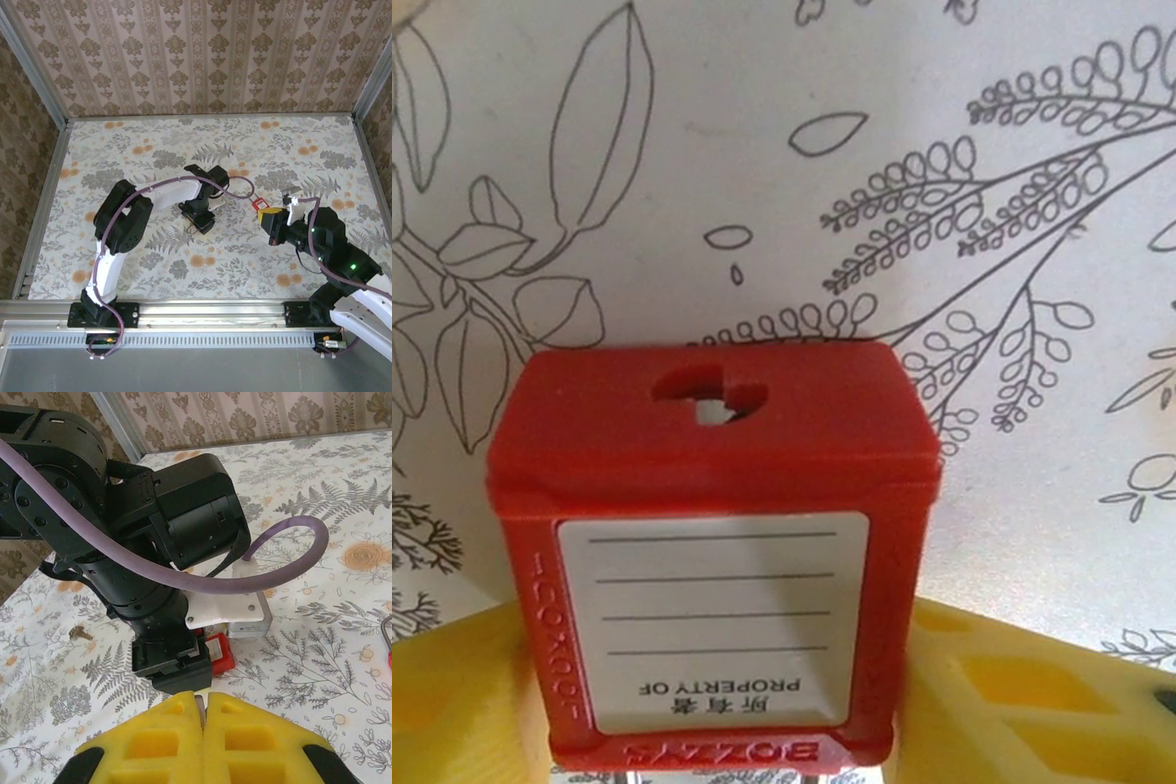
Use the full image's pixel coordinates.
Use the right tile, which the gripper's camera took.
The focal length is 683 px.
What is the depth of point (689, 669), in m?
0.070
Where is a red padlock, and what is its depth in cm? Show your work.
Pixel: (718, 561)
Opposite edges: (511, 558), (917, 558)
Size in the image = 917 − 511 = 406 px
True size ≈ 3.7 cm
Depth = focal length × true size / size in the image = 683 × 3.7 / 406 = 6.2 cm
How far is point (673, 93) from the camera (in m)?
0.060
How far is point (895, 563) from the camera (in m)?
0.062
